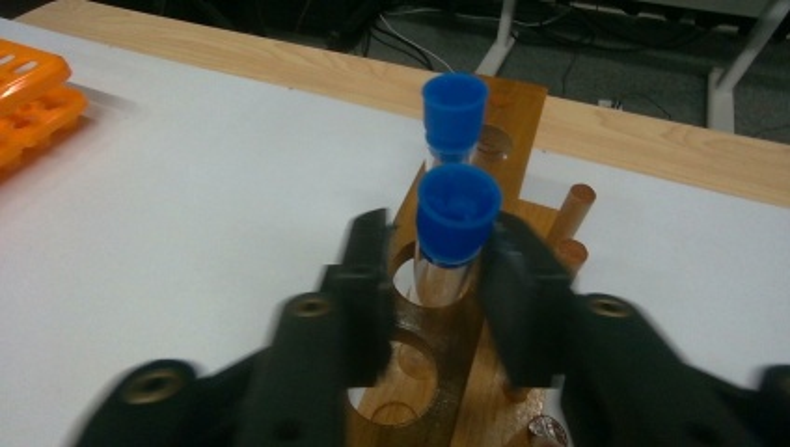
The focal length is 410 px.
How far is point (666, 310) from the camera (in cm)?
19.8
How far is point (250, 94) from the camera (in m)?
0.321
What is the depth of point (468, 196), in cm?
7.1
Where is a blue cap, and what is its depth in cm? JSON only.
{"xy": [459, 194], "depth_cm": 7.2}
